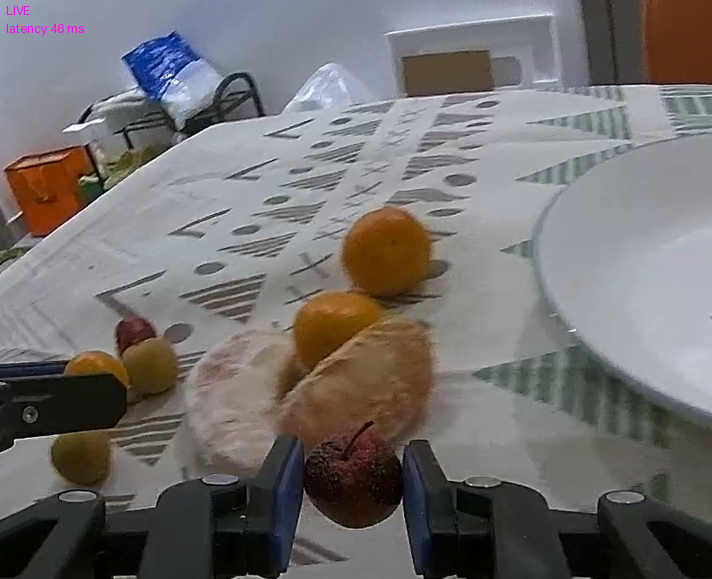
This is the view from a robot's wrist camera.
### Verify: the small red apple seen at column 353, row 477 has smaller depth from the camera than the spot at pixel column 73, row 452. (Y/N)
Y

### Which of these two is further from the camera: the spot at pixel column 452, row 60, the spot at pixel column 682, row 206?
Ranking the spot at pixel column 452, row 60 and the spot at pixel column 682, row 206 by depth, the farther comes out as the spot at pixel column 452, row 60.

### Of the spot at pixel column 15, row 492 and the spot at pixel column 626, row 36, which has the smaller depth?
Between the spot at pixel column 15, row 492 and the spot at pixel column 626, row 36, the one that comes first in depth is the spot at pixel column 15, row 492.

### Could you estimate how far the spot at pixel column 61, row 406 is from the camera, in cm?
Measured from the camera, the spot at pixel column 61, row 406 is 16.7 centimetres away.

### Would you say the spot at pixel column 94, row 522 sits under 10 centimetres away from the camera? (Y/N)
Y

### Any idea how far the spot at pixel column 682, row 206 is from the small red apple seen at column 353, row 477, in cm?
The vector from the spot at pixel column 682, row 206 to the small red apple seen at column 353, row 477 has a length of 23.5 centimetres.

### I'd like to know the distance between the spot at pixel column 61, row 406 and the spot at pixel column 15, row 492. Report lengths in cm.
distance from the spot at pixel column 61, row 406 to the spot at pixel column 15, row 492 is roughly 12.4 centimetres

